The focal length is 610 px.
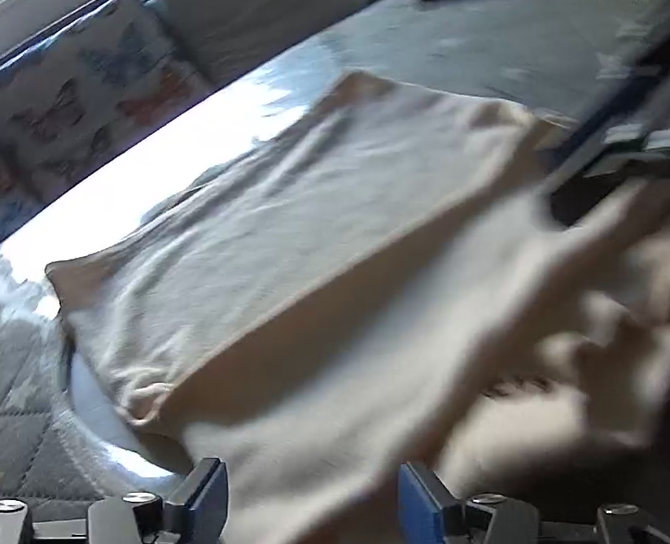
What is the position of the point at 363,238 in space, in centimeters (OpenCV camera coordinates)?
(1.4, -1.7, 30.1)

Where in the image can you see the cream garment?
(310, 276)

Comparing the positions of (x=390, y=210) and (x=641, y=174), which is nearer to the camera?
(x=641, y=174)

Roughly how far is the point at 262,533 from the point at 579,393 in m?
0.101

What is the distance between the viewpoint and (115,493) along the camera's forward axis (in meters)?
0.224

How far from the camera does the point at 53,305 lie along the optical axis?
377 mm

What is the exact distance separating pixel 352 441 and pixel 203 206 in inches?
9.98

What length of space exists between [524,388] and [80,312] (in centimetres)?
26.7

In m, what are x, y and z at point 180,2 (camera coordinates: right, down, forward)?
(-0.469, -0.849, 1.706)

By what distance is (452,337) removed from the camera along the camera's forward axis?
0.210 m

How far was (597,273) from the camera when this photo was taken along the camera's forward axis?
0.205 m

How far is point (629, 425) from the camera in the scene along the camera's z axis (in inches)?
6.23

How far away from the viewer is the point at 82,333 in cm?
32.0

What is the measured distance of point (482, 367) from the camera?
0.186m

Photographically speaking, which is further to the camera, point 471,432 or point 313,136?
point 313,136

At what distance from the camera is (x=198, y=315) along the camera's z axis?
299 mm

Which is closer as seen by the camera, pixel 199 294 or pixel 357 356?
pixel 357 356

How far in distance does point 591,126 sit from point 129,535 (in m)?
0.201
